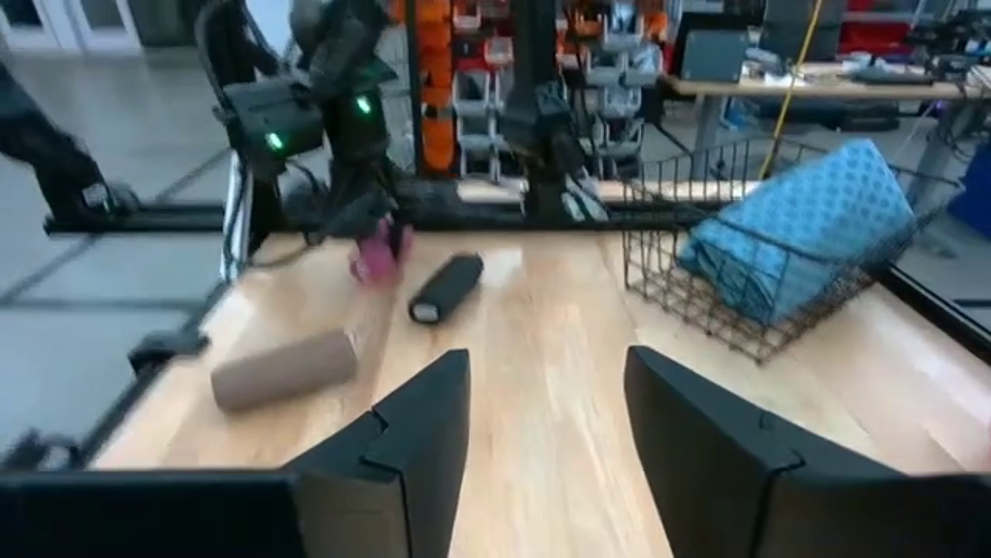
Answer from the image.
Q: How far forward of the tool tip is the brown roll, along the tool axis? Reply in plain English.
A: 24.4 centimeters along the approach axis.
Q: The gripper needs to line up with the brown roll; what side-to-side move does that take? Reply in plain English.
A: Roughly 17.8 centimeters left.
